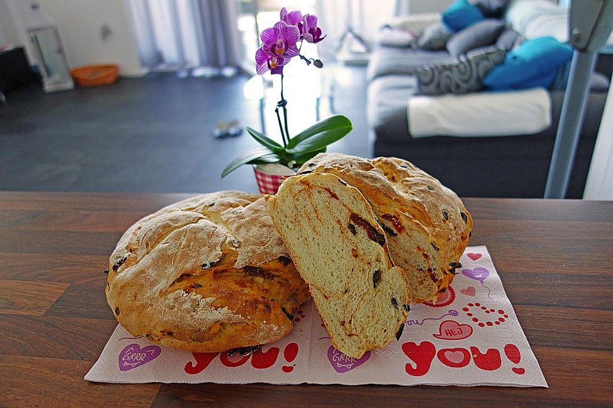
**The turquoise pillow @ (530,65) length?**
It measures roughly 0.44 meters.

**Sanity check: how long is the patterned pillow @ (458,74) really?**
It's 0.46 meters long.

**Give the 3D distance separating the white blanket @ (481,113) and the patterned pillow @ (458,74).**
Around 0.25 meters.

